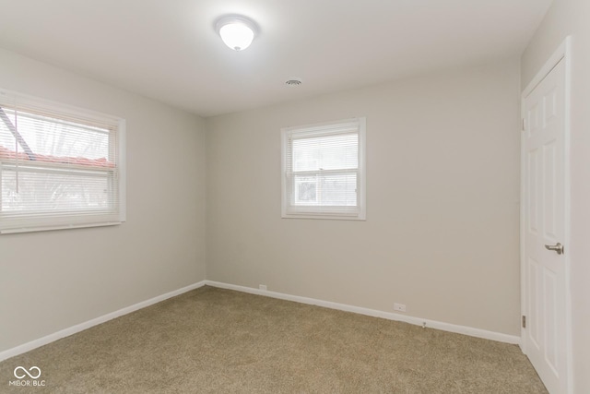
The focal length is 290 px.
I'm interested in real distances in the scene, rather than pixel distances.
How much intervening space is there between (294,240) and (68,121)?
2698mm

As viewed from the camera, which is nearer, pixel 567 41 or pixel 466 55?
pixel 567 41

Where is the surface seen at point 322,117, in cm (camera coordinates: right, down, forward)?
(33, -95, 351)

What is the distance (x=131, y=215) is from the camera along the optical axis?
3.43 metres

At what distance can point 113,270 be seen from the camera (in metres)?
3.23

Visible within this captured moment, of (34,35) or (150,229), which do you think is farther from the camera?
(150,229)

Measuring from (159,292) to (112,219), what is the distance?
116 cm

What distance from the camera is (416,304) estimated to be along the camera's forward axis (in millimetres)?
3004

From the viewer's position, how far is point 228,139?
4227 mm

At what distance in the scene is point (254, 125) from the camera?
401 cm

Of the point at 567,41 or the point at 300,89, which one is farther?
the point at 300,89

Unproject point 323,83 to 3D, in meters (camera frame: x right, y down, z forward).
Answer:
(0.30, -1.23, 3.17)

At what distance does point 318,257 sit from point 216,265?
168 cm

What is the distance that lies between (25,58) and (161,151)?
1514mm

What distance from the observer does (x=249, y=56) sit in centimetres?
255

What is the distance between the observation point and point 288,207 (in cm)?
379

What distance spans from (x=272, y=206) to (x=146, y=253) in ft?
5.45

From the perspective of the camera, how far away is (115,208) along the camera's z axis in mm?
3266

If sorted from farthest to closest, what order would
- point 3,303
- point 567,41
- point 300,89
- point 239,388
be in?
1. point 300,89
2. point 3,303
3. point 239,388
4. point 567,41

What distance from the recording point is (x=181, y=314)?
330 cm

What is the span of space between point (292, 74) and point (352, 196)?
4.83ft

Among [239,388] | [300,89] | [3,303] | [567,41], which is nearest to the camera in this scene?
[567,41]

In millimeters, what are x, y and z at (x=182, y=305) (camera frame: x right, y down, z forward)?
(-1374, 1323, 3555)
